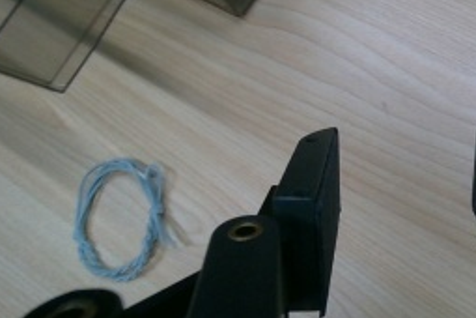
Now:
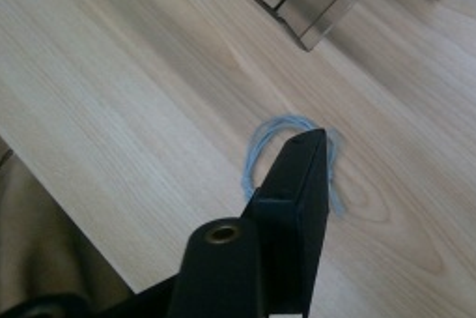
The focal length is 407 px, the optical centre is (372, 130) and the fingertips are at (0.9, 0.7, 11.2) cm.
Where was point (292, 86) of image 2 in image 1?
[117, 132]
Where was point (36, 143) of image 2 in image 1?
out of view
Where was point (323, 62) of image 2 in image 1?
[145, 102]
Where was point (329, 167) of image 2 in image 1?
[161, 201]
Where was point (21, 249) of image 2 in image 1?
out of view
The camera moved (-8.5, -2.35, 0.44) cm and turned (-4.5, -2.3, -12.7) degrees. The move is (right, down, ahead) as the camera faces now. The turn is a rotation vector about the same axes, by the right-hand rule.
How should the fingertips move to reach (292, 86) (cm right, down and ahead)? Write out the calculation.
Same point in image 1: (117, 132)
Lens distortion: small
Without the rotation = (117, 132) rotated by (4.5, 2.3, 12.7) degrees = (146, 47)
Shift in x = 146 - 292 = -146 px
Pixels from centre = 146 - 372 = -226 px
Depth = (focal length * move right - pixels from centre * move ahead) / shift = (407 * (-8.5) - (-226) * 0.44) / (-146) = (-3459.5 - (-99.44)) / (-146) = -3360.06 / (-146) = 23.0 cm
Right of the camera = (x - centre x) * depth / focal length = (292 - 372) * 23.0 / 407 = -4.5 cm
Down from the camera = (y - centre y) * depth / focal length = (86 - 130) * 23.0 / 407 = -2.5 cm
From the fingertips = (right, down, depth) - fingertips = (-4.5, -2.5, 23.0) - (0.9, 0.7, 11.2) = (-5.4, -3.2, 11.8) cm
Is that point where the fingertips would close? no
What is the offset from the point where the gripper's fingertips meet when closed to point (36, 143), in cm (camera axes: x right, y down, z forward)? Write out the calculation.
Same point in image 1: out of view, so can't triangulate
Depth by eye ≈ 23.0 cm
Right of the camera ≈ -19.2 cm
Down from the camera ≈ 0.7 cm
From the fingertips = (right, down, depth) - fingertips = (-19.2, 0.7, 23.0) - (0.9, 0.7, 11.2) = (-20.1, 0.0, 11.8) cm
Is that point where the fingertips would close? no
